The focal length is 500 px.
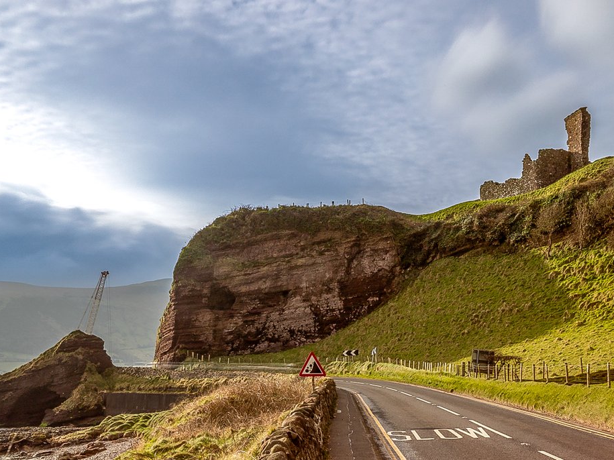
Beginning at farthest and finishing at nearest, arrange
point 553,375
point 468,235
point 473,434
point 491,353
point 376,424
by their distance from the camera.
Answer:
1. point 468,235
2. point 491,353
3. point 553,375
4. point 376,424
5. point 473,434

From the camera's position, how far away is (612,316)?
155ft

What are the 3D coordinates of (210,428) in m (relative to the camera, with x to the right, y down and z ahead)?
(-3.92, 8.11, 20.73)

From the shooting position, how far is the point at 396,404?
2521cm

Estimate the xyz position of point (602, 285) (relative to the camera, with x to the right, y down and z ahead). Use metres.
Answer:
(32.00, 6.01, 53.61)

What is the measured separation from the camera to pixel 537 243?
68.2 m

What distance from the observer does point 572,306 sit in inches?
2090

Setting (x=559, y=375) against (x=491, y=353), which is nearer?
(x=559, y=375)

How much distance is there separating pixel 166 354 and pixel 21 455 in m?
42.8

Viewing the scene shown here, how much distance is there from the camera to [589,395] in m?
18.2

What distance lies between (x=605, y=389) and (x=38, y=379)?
6245 centimetres

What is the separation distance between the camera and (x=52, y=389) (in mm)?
61338

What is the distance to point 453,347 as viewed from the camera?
57246mm

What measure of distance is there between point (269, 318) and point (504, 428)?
212 ft

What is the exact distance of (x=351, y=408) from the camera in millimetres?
23843

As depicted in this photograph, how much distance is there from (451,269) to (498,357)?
89.7 feet

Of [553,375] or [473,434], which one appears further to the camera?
[553,375]

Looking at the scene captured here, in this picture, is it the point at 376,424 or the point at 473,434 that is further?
the point at 376,424

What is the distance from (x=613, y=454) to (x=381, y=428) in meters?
7.50

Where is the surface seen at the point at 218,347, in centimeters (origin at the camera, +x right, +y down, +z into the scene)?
(-1329, 1776, 7658)

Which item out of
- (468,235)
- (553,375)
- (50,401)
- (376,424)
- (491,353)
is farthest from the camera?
(468,235)

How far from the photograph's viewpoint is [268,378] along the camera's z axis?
26838 mm

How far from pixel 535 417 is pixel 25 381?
199 ft
